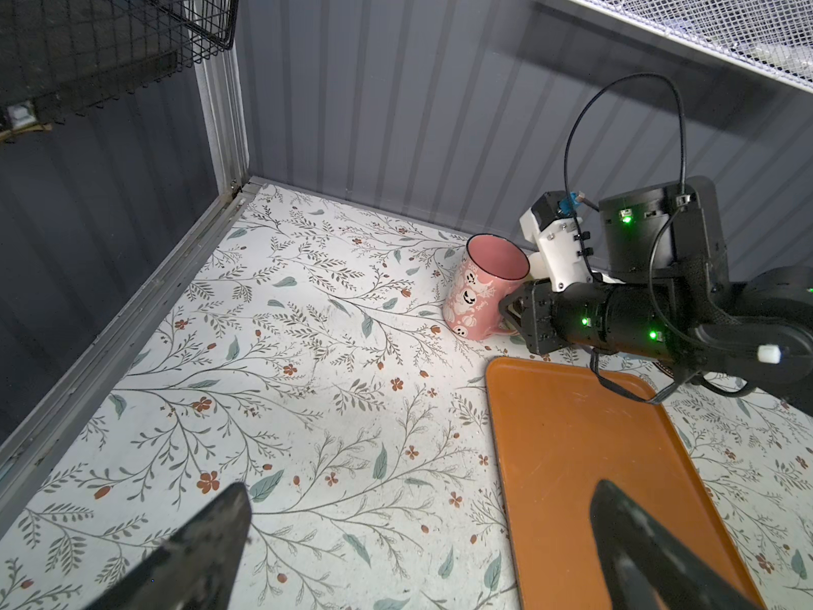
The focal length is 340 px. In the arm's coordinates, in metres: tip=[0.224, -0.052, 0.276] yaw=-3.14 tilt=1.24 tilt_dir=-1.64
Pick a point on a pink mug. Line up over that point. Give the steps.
Pink mug: at (482, 282)
Going straight down, the gripper lands at: (346, 609)
Gap right in the picture ≈ 0.117 m
Gap up in the picture ≈ 0.283 m
Picture right, in the arm's axes = (cos(yaw), sin(yaw)) = (cos(-3.14), sin(-3.14)) = (-1.000, -0.002)
Picture up, in the arm's axes = (-sin(yaw), cos(yaw)) = (0.002, -1.000)
Move = gap right × picture right + gap up × picture up = 0.117 × (-1.000, -0.002) + 0.283 × (0.002, -1.000) = (-0.116, -0.283) m
Goal = tip + move = (0.224, -0.052) + (-0.116, -0.283) = (0.108, -0.335) m
Length of the move = √((-0.116)² + (-0.283)²) = 0.306 m
Already lined up (within 0.02 m)? 0.306 ≥ 0.02, so no
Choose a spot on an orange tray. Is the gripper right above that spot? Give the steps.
Orange tray: at (573, 435)
Going straight down, the gripper lands at: (346, 609)
Gap right in the picture ≈ 0.262 m
Gap up in the picture ≈ 0.162 m
Picture right, in the arm's axes = (cos(yaw), sin(yaw)) = (cos(-3.14), sin(-3.14)) = (-1.000, -0.002)
Picture up, in the arm's axes = (-sin(yaw), cos(yaw)) = (0.002, -1.000)
Move = gap right × picture right + gap up × picture up = 0.262 × (-1.000, -0.002) + 0.162 × (0.002, -1.000) = (-0.262, -0.163) m
Goal = tip + move = (0.224, -0.052) + (-0.262, -0.163) = (-0.038, -0.215) m
Length of the move = √((-0.262)² + (-0.163)²) = 0.309 m
Lined up (within 0.02 m)? 0.309 ≥ 0.02, so no
